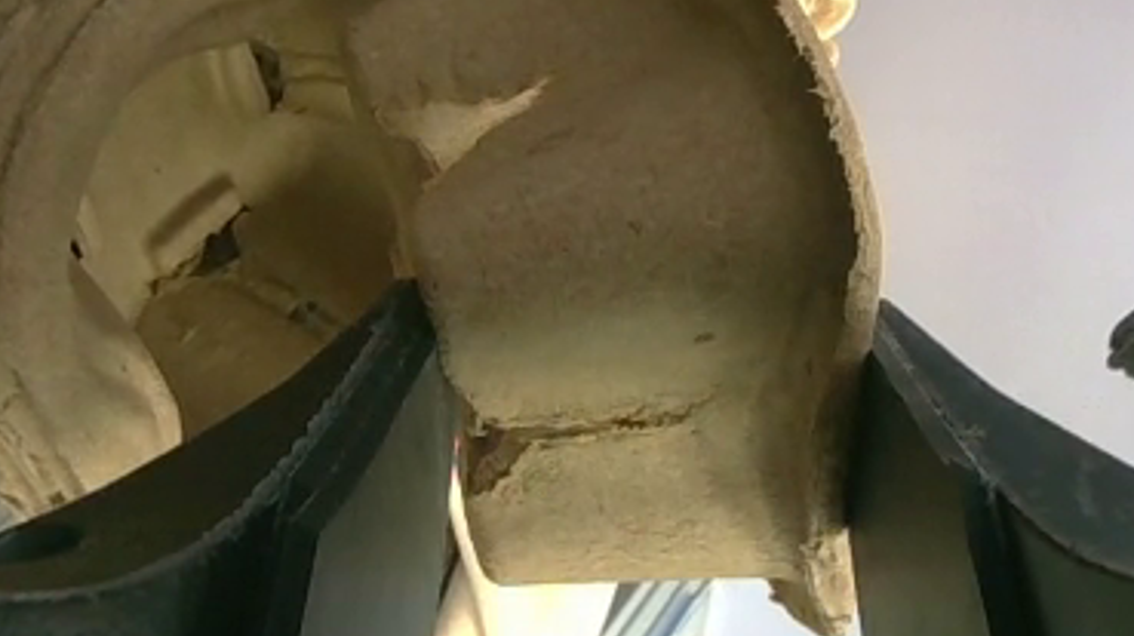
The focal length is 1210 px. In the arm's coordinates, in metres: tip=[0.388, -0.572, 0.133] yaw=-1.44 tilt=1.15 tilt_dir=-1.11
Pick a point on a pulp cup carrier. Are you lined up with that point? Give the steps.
Pulp cup carrier: at (118, 192)
Where the gripper would land if lowered straight down: (116, 151)
Error right in the image ≈ -0.002 m
Error up in the image ≈ -0.007 m
Image right, in the arm's axes = (cos(yaw), sin(yaw)) = (cos(-1.44), sin(-1.44)) = (0.130, -0.991)
Image up, in the arm's axes = (-sin(yaw), cos(yaw)) = (0.991, 0.130)
Move = error right × image right + error up × image up = -0.002 × (0.130, -0.991) + (-0.007) × (0.991, 0.130) = (-0.007, 0.001) m
New position = tip + move = (0.388, -0.572) + (-0.007, 0.001) = (0.381, -0.571) m
Distance to move = √((-0.007)² + 0.001²) = 0.007 m
Lined up (within 0.02 m)? 0.007 < 0.02, so yes
